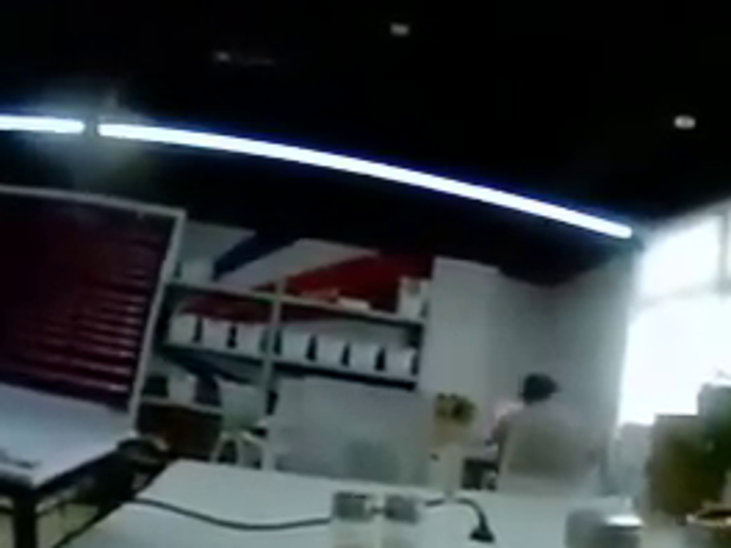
Next, the distance between the surface at (679, 480) and the surface at (580, 220). Report lengths in m. 3.40
Estimate the camera's range to the surface at (638, 267). Report lengths in m. 4.53
Depth estimate for the surface at (580, 220), please. Report lengths in m. 4.25
Depth of the surface at (178, 391) from the viewer? Report lengths in m. 5.14
Depth reading at the surface at (469, 366)? Report lengths in m. 5.56
Give the depth of the surface at (679, 480) relative to the camera. Report lengths in m. 1.11
